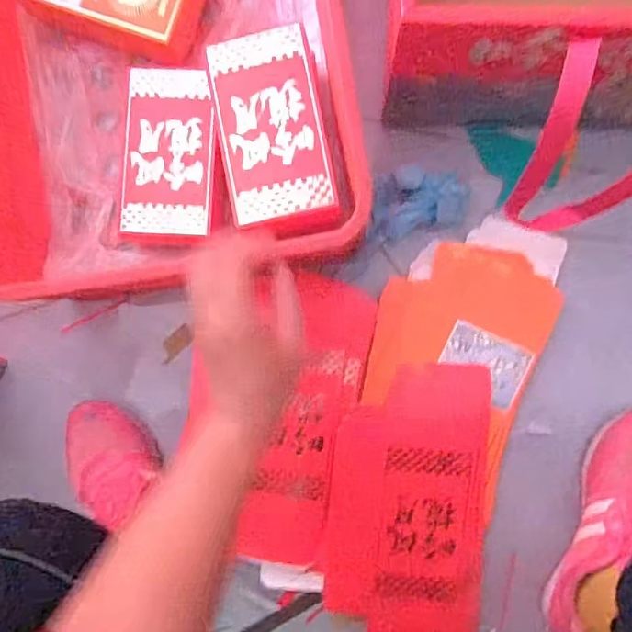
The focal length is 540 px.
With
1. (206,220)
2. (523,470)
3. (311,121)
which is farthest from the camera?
(523,470)

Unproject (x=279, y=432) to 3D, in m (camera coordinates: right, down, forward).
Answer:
(-0.037, 0.119, 0.548)

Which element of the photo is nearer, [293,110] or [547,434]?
[293,110]

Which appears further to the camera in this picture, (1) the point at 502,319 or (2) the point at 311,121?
(1) the point at 502,319

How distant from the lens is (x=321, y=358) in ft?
1.813

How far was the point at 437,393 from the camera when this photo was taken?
0.543m

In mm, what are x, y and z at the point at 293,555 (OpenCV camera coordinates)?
(-23, 247, 553)

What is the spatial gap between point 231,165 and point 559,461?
45.0 centimetres

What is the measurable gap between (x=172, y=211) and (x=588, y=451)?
489mm

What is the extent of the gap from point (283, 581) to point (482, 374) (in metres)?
0.299

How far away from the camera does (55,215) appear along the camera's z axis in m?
0.563

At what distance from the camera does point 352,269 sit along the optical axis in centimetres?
55.6

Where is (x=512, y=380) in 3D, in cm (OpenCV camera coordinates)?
(19.8, 6.5, 54.0)

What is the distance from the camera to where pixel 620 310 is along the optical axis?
56.3cm

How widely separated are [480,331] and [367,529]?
233 millimetres

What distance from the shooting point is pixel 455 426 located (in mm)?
539

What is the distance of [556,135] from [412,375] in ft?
0.845

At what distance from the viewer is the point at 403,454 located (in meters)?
0.544

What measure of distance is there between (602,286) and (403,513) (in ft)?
1.029

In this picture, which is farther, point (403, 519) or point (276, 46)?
point (403, 519)

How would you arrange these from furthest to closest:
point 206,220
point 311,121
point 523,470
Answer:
point 523,470 → point 206,220 → point 311,121

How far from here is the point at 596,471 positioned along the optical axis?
544mm

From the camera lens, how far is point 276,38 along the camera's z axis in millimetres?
467
